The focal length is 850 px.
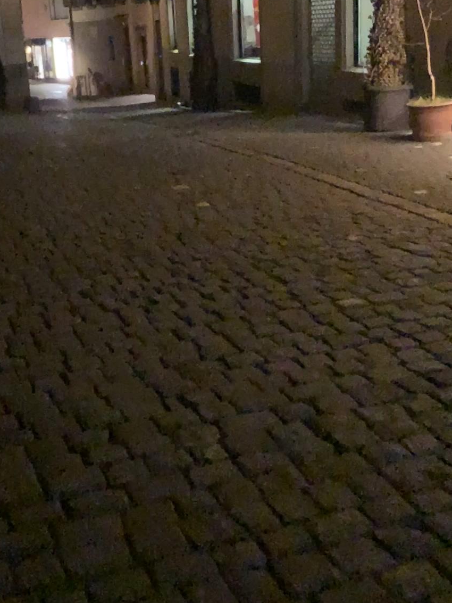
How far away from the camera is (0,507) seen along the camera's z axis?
7.96 feet

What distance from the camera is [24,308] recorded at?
160 inches

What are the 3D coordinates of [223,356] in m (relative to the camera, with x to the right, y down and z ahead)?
(-0.01, 0.22, 3.43)

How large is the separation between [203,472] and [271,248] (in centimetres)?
250

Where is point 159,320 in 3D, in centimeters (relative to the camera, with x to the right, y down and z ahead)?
(-30, 9, 385)

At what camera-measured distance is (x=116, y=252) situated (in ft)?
16.1

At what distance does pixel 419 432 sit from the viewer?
2.78 metres

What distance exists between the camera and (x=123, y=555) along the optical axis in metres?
2.19

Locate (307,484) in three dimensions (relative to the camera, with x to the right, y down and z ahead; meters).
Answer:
(0.23, 0.52, 2.50)

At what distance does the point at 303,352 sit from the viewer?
3456 millimetres

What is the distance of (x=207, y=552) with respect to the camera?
220cm

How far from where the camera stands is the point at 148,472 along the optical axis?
8.53 feet

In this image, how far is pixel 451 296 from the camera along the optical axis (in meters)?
4.08
